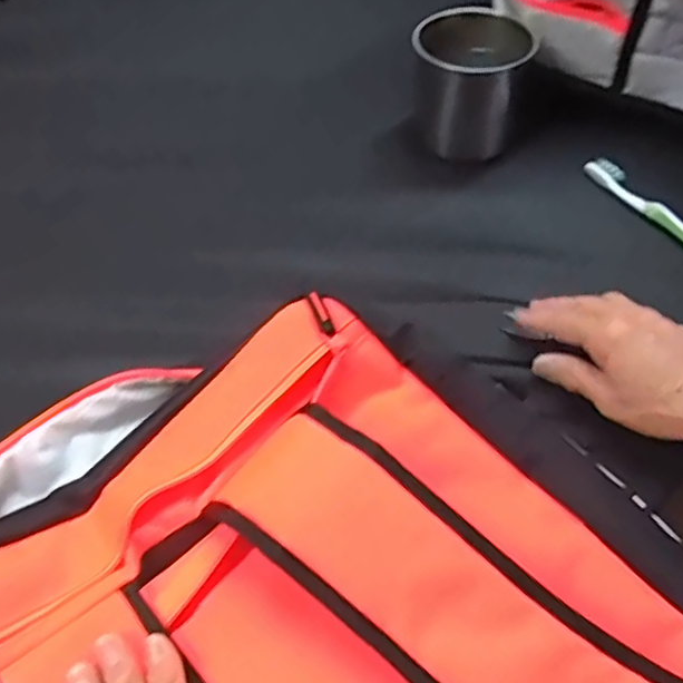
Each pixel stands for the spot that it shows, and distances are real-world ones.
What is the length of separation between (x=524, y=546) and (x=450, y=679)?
7.8cm

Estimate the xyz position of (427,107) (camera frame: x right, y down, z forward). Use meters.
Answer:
(0.076, -0.207, 0.614)

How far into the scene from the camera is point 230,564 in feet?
1.215

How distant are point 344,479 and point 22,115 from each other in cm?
61.9

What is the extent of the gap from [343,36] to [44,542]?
20.23 inches

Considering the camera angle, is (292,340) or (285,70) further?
(285,70)

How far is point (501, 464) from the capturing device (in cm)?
40.4

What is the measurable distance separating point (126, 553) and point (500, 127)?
0.473 m

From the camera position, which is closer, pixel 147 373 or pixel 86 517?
pixel 86 517

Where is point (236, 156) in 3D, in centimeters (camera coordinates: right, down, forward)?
(-10.9, -19.3, 72.7)

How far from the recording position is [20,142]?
29.47 inches

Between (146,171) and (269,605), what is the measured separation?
20.92 inches

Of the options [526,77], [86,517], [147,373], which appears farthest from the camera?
[526,77]

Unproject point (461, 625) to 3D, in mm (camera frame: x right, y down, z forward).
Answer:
(58, 138, 327)

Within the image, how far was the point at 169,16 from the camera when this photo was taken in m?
0.755

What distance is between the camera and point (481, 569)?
1.105ft

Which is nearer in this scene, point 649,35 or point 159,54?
point 649,35

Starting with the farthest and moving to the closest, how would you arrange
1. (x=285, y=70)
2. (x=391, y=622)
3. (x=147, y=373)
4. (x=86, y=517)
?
(x=285, y=70), (x=147, y=373), (x=86, y=517), (x=391, y=622)

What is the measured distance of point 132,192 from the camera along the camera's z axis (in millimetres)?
749

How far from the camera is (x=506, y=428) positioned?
0.416 meters

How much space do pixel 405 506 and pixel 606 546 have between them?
0.393ft

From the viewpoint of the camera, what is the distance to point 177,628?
1.174 ft

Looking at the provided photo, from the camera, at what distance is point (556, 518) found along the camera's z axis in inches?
14.94
